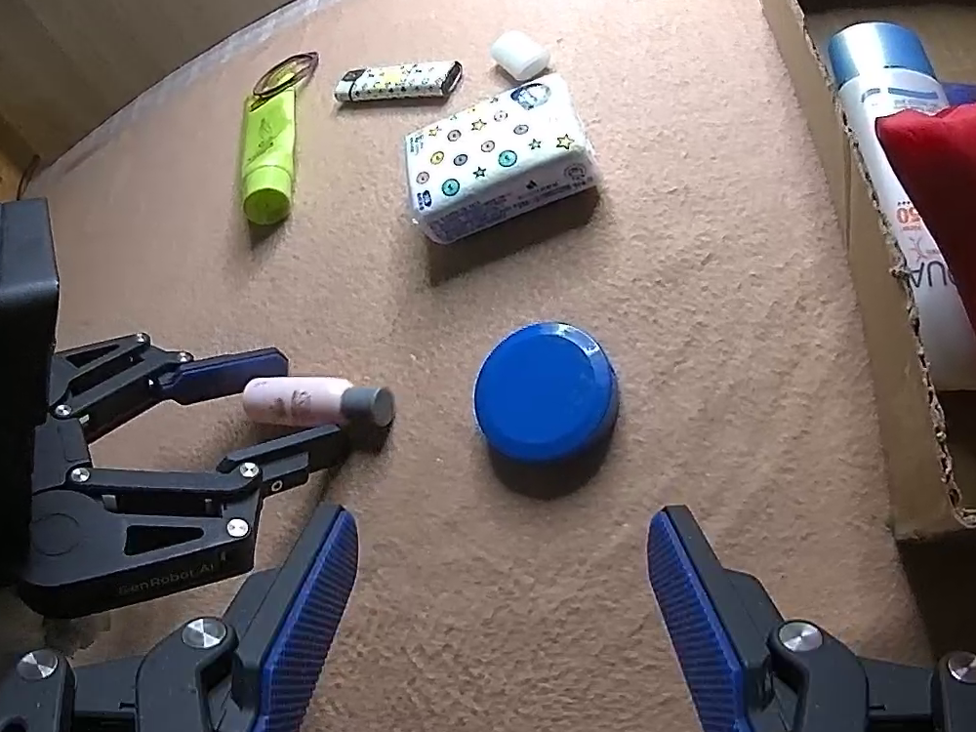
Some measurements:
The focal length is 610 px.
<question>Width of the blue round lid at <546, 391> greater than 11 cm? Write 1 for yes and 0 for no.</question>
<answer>0</answer>
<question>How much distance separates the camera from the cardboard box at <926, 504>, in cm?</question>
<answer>11.6 cm</answer>
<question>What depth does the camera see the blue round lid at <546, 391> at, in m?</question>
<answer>0.201 m</answer>
